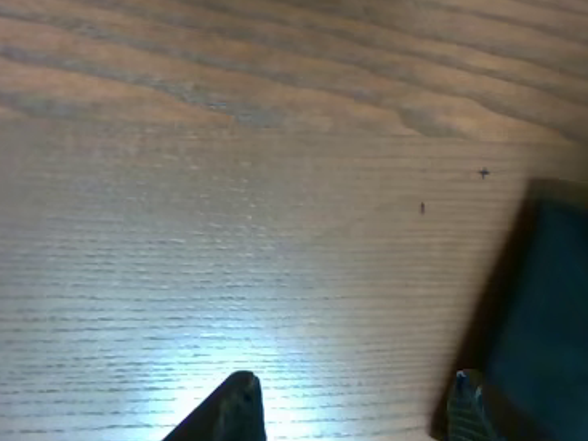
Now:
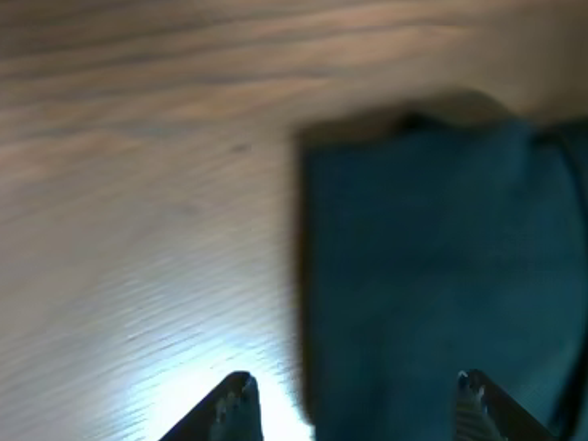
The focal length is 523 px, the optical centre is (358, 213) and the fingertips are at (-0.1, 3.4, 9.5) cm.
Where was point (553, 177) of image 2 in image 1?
out of view
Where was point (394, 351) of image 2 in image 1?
[564, 413]
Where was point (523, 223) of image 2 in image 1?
out of view
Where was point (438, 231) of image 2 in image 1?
out of view
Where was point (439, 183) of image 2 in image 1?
out of view
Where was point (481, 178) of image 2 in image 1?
out of view
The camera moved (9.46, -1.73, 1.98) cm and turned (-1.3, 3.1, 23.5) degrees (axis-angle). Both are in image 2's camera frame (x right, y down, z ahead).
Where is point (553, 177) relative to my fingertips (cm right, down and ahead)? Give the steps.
Match in image 1: out of view, so can't triangulate
Estimated depth: about 26.2 cm
Right of the camera = (x - centre x) * depth / focal length = (553 - 358) * 26.2 / 523 = 9.8 cm
Down from the camera = (y - centre y) * depth / focal length = (177 - 213) * 26.2 / 523 = -1.8 cm
Offset = (right, down, depth) - fingertips = (9.8, -1.8, 26.2) - (-0.1, 3.4, 9.5) = (9.9, -5.2, 16.7) cm
Between the fingers? no
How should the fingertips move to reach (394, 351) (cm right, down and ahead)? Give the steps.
Match in image 1: (564, 413)
Lens distortion: small
With the camera's turn undone = (564, 413) rotated by (1.3, -3.1, -23.5) degrees = (589, 306)
Disparity in x = 589 - 394 = 195 px
Pixels from centre = 589 - 358 = 231 px
Depth = (focal length * move right - pixels from centre * move ahead) / disparity = (523 * 9.46 - 231 * 1.98) / 195 = (4947.58 - 457.38) / 195 = 4490.2 / 195 = 23.0 cm
Right of the camera = (x - centre x) * depth / focal length = (394 - 358) * 23.0 / 523 = 1.6 cm
Down from the camera = (y - centre y) * depth / focal length = (351 - 213) * 23.0 / 523 = 6.1 cm
Offset = (right, down, depth) - fingertips = (1.6, 6.1, 23.0) - (-0.1, 3.4, 9.5) = (1.7, 2.7, 13.5) cm
Between the fingers? no
